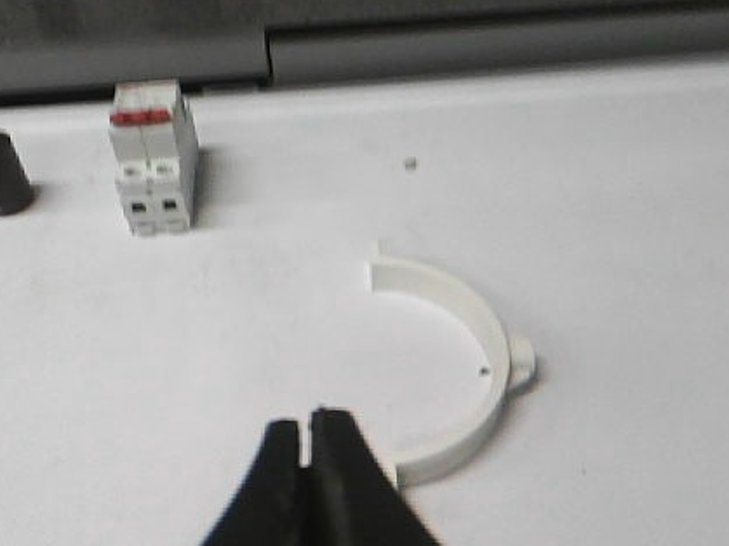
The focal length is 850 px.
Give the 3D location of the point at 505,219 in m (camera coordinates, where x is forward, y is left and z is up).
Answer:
(0.485, -0.078, 0.030)

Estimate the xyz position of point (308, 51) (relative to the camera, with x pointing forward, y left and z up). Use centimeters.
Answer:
(56.4, 3.7, 14.7)

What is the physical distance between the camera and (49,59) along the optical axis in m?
0.544

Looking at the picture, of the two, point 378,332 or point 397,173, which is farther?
point 397,173

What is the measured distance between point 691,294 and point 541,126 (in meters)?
0.152

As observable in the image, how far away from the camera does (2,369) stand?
0.420m

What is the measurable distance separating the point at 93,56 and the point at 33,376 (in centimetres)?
23.3

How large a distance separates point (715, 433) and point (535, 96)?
0.258 m

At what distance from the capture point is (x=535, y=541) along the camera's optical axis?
14.01 inches

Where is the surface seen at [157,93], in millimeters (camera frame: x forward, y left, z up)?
(464, 114, 99)

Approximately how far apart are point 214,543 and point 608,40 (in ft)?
1.815

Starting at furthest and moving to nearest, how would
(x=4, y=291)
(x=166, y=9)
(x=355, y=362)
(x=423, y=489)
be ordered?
(x=166, y=9) → (x=4, y=291) → (x=355, y=362) → (x=423, y=489)

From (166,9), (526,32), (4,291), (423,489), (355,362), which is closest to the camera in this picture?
(423,489)

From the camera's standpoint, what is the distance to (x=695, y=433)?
39.0 cm

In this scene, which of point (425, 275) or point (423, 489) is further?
point (425, 275)

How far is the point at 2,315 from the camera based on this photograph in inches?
17.46

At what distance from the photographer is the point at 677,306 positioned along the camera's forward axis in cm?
44.0

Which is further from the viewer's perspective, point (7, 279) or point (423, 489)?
point (7, 279)

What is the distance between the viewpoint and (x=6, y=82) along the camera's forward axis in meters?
0.555

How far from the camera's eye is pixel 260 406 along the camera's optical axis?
1.322ft

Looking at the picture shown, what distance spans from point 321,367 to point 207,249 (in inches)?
4.18

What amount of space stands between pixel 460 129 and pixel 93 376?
0.892 ft

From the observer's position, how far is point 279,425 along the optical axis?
109mm
